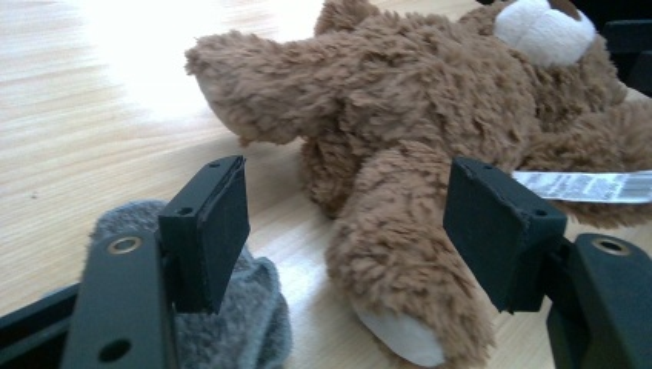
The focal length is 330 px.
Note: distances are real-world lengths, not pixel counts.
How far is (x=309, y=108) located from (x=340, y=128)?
0.075ft

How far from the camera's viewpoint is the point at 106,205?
21.1 cm

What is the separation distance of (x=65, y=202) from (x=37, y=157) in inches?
1.85

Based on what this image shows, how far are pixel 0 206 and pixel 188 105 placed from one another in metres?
0.14

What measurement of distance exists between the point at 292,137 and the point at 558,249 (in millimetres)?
169

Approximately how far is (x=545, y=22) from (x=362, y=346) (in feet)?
0.83

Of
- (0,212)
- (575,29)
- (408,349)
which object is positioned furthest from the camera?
(575,29)

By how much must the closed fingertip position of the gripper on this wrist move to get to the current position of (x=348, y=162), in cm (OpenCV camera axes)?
(0.9, -1.0, 10.4)

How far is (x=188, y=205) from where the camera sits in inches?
2.95

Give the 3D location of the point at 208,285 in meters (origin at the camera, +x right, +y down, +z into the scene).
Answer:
(-0.027, 0.023, 0.075)

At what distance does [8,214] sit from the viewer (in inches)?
7.78

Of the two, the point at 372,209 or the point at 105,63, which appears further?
the point at 105,63

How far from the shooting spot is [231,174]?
9.4cm

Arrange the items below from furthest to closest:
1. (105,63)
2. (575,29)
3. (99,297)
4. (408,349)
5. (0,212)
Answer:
(105,63), (575,29), (0,212), (408,349), (99,297)

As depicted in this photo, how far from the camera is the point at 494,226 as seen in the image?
81 mm

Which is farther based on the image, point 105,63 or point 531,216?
point 105,63

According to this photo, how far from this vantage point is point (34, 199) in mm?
206

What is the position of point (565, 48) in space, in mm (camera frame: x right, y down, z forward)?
(172, -98, 238)

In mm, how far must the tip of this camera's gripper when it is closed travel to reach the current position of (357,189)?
79

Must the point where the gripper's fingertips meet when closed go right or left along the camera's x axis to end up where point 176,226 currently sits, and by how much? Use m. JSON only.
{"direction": "left", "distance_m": 0.037}

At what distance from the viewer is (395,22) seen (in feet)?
0.69

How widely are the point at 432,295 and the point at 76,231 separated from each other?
20.3 cm

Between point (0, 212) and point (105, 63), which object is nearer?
point (0, 212)

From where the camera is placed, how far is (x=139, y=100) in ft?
0.90

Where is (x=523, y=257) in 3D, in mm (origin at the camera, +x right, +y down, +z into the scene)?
(43, 16, 73)

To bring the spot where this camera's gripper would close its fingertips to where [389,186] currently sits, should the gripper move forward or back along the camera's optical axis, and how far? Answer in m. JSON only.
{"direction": "forward", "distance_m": 0.067}

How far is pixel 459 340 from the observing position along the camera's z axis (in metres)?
0.14
